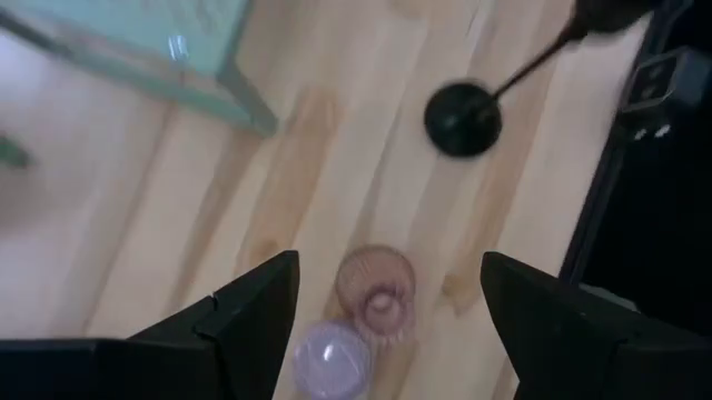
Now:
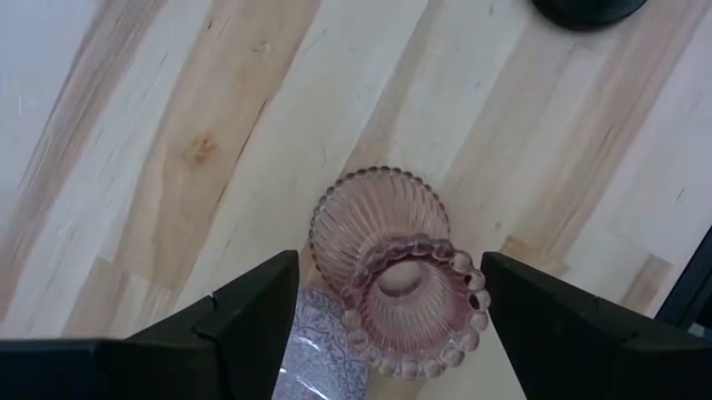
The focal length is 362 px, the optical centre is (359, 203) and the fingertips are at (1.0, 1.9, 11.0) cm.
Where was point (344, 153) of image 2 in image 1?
[345, 240]
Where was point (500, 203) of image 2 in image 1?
[438, 256]
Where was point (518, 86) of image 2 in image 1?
[437, 191]
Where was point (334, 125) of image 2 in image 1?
[338, 226]
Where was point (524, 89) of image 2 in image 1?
[441, 193]
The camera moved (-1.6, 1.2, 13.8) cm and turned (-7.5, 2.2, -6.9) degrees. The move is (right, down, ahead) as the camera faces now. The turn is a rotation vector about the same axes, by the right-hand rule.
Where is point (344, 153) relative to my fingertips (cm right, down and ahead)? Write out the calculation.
In image 1: (345, 240)
Lens distortion: small
With the camera's turn undone = (345, 240) rotated by (7.5, -2.2, 6.9) degrees = (330, 190)
Parallax in y = 190 - 153 = 37 px
Pixels from centre = 190 - 203 = -13 px
Depth = (focal length · move down - pixels from centre · move ahead) / parallax = (362 · 1.2 - (-13) · 13.8) / 37 = (434.4 - (-179.4)) / 37 = 613.8 / 37 = 16.6 cm
Right of the camera = (x - centre x) · depth / focal length = (344 - 359) · 16.6 / 362 = -0.7 cm
Down from the camera = (y - centre y) · depth / focal length = (153 - 203) · 16.6 / 362 = -2.3 cm
From the fingertips = (right, down, depth) - fingertips = (-0.7, -2.3, 16.6) - (1.0, 1.9, 11.0) = (-1.7, -4.2, 5.6) cm
If I closed now, would that point be between the fingertips? no
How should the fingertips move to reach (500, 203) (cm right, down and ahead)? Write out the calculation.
In image 1: (438, 256)
Lens distortion: small
With the camera's turn undone = (438, 256) rotated by (7.5, -2.2, 6.9) degrees = (419, 216)
Parallax in x = 419 - 500 = -81 px
Pixels from centre = 419 - 359 = 60 px
Depth = (focal length · move right - pixels from centre · move ahead) / parallax = (362 · (-1.6) - 60 · 13.8) / (-81) = (-579.2 - 828) / (-81) = -1407.2 / (-81) = 17.4 cm
Right of the camera = (x - centre x) · depth / focal length = (500 - 359) · 17.4 / 362 = 6.8 cm
Down from the camera = (y - centre y) · depth / focal length = (203 - 203) · 17.4 / 362 = 0.0 cm
From the fingertips = (right, down, depth) - fingertips = (6.8, 0.0, 17.4) - (1.0, 1.9, 11.0) = (5.8, -1.9, 6.4) cm
If I closed now, would that point be between the fingertips? no
